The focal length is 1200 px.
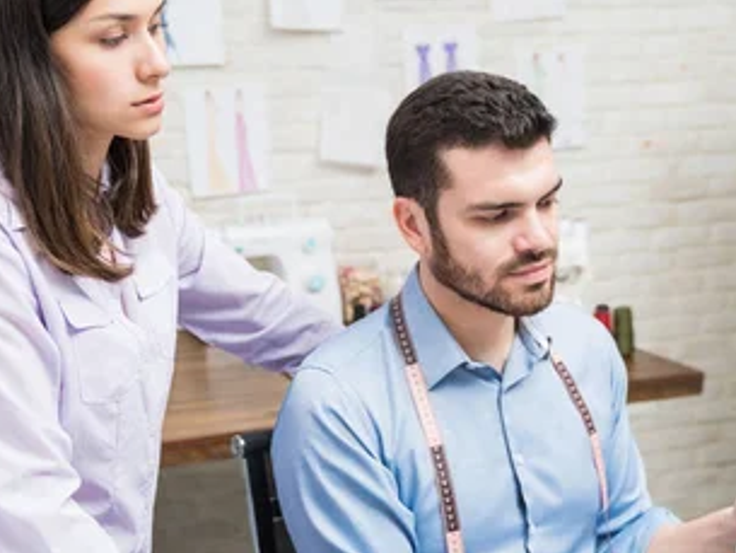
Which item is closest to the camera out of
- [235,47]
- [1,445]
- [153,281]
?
[1,445]

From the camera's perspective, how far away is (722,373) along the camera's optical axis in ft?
13.0

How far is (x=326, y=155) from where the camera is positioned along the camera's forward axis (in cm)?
340

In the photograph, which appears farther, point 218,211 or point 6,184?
point 218,211

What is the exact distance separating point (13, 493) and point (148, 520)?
30cm

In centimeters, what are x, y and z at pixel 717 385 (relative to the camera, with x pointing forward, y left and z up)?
(397, -116, -36)

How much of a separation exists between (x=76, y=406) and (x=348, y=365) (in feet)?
1.27

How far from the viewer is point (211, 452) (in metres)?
2.28

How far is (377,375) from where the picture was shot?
5.07 ft

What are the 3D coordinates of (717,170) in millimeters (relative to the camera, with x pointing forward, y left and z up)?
(3856, -1116, 337)

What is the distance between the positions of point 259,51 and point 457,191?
1917 mm

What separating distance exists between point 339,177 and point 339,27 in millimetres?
412

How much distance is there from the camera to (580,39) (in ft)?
11.9

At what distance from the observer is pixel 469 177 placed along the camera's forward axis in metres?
1.51

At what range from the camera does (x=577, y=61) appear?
3.63 metres

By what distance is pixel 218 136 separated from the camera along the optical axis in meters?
3.29

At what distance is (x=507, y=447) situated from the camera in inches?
61.7

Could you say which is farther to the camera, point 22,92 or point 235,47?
point 235,47

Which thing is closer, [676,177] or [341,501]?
[341,501]

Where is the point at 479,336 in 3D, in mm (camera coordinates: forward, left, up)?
(1599, -148, -81)

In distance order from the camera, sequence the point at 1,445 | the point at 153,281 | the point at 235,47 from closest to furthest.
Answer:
the point at 1,445 → the point at 153,281 → the point at 235,47

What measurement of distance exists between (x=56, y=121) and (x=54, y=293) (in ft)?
0.59

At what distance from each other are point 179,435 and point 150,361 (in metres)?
0.93
